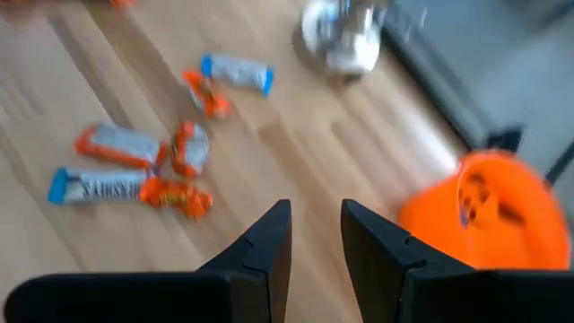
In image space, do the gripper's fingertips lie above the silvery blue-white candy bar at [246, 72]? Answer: no
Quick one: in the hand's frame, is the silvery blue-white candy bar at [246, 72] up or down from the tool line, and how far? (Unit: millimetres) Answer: 32 up
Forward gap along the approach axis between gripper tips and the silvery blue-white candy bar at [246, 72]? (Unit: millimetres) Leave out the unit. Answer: 298
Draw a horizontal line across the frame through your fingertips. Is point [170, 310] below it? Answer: yes
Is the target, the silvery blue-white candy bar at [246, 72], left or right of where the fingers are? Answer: left
